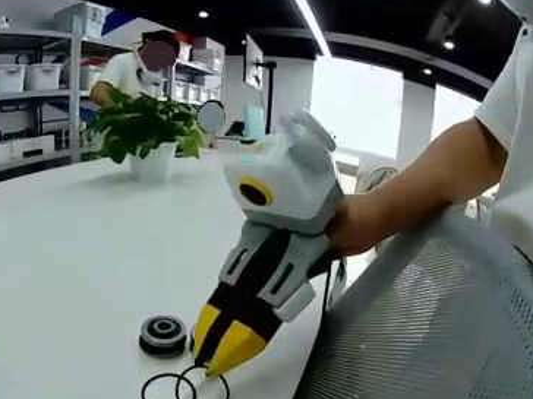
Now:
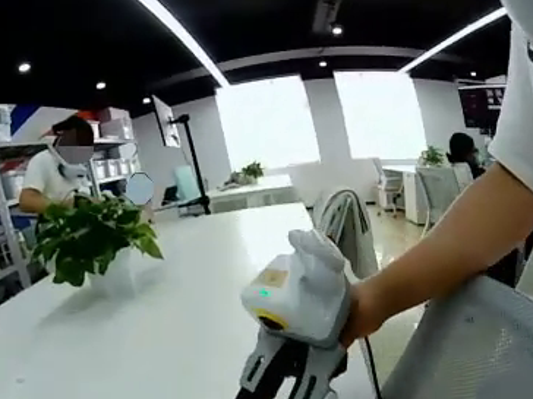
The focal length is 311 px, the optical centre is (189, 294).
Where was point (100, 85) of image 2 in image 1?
[202, 14]
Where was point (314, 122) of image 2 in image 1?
[401, 121]
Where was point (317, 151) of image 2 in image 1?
[394, 149]
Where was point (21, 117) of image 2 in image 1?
[116, 21]
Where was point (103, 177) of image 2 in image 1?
[180, 97]
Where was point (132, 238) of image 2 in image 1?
[178, 135]
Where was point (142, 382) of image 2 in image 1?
[136, 232]
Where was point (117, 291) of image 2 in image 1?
[151, 178]
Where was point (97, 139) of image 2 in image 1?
[184, 61]
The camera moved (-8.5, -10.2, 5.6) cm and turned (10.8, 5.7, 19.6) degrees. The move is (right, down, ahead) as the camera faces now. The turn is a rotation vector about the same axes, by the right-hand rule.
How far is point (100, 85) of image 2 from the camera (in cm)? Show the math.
Match in image 1: (202, 14)
Lens distortion: too large to triangulate
Depth by eye ~ 369.1 cm
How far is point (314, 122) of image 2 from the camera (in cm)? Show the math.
Match in image 1: (401, 121)
Lens distortion: too large to triangulate
Depth by eye ~ 479.6 cm
